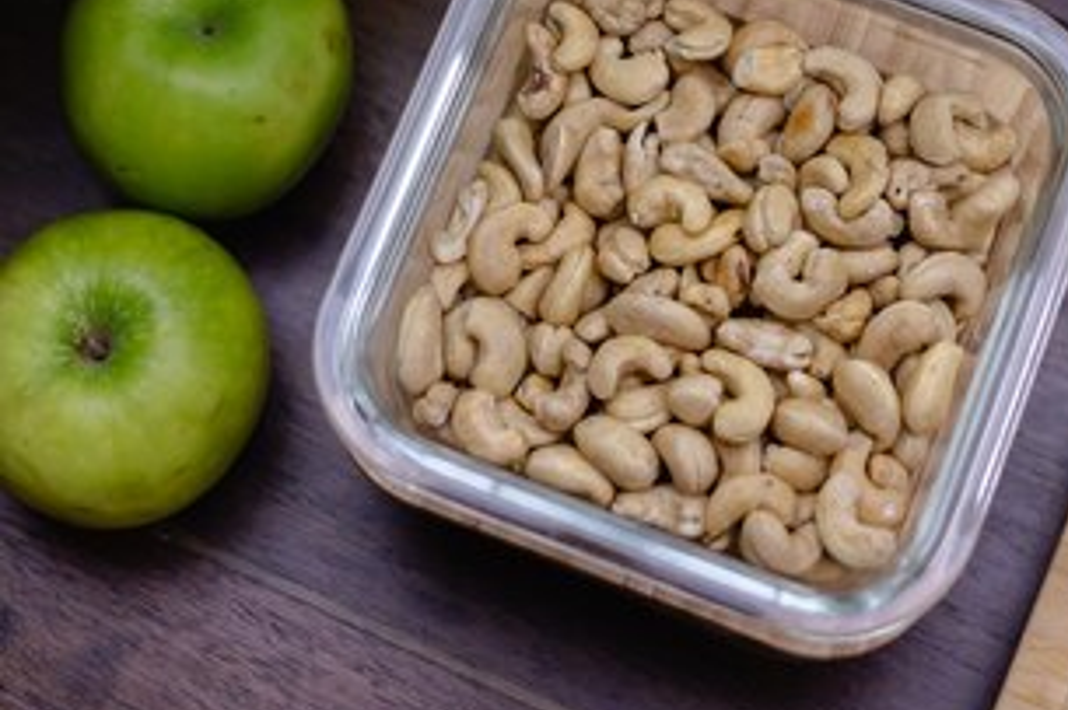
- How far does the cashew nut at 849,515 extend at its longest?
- 0.027 meters
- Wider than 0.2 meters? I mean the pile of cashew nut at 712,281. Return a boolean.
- False
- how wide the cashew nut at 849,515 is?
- 0.017 meters
